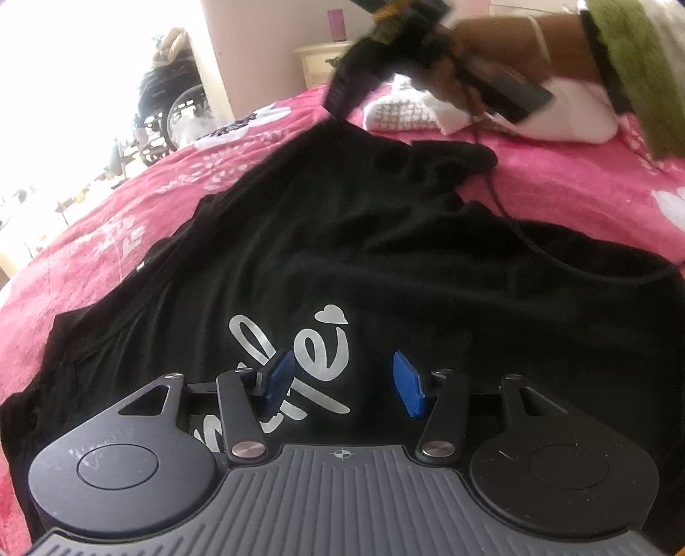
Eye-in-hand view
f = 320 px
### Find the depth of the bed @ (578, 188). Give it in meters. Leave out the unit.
0.251

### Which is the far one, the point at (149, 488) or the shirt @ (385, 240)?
shirt @ (385, 240)

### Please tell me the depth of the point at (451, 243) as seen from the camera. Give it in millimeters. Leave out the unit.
207

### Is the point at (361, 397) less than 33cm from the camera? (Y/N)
Y

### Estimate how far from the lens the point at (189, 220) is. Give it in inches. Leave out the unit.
11.9

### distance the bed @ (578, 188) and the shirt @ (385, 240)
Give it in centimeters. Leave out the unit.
22.1

